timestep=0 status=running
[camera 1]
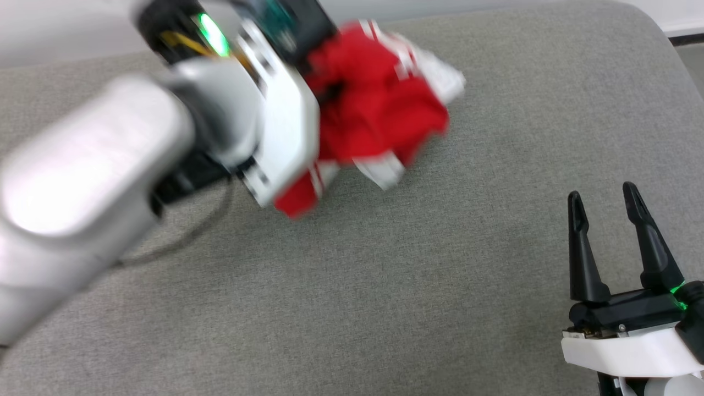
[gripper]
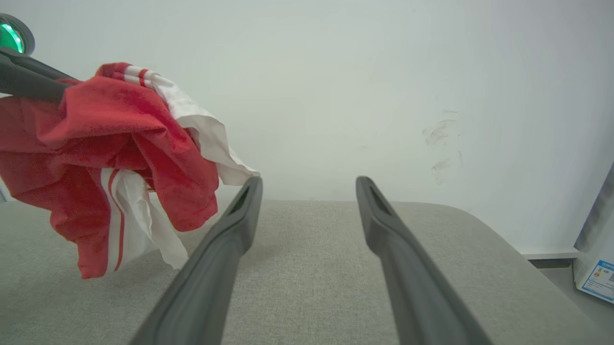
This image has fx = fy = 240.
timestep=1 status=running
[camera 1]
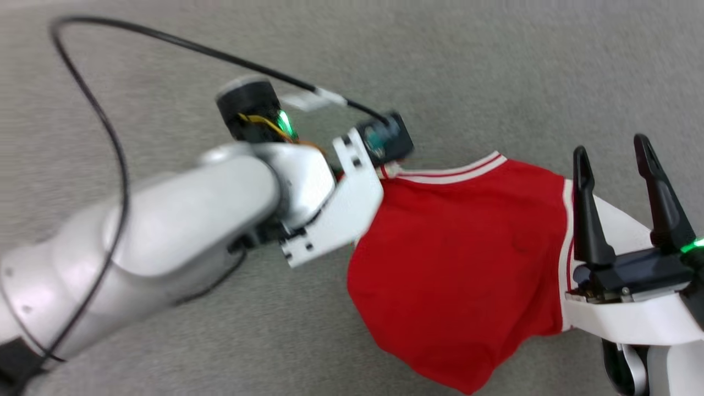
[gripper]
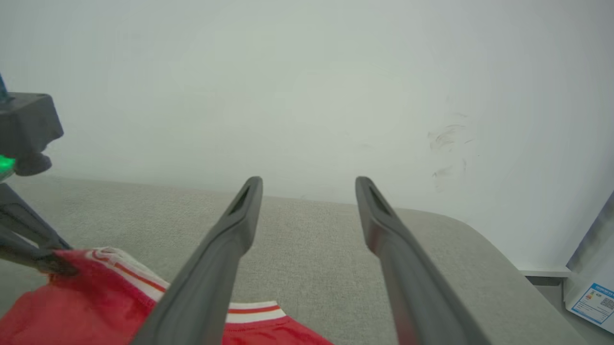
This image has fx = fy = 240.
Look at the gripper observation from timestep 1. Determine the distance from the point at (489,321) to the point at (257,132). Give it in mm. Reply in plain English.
Measured in 3D, the distance from the point at (489,321) to the point at (257,132) is 527 mm.
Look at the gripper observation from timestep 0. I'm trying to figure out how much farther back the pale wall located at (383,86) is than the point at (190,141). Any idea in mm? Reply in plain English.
The offset in depth of the pale wall located at (383,86) relative to the point at (190,141) is 377 mm.
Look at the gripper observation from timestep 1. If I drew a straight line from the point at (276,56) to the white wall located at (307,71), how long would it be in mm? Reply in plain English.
Going straight from the point at (276,56) to the white wall located at (307,71) covers 76 mm.
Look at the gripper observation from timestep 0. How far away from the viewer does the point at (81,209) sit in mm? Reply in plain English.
The picture puts the point at (81,209) at a depth of 185 mm.
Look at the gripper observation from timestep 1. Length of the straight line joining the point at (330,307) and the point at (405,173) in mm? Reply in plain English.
The point at (330,307) and the point at (405,173) are 450 mm apart.
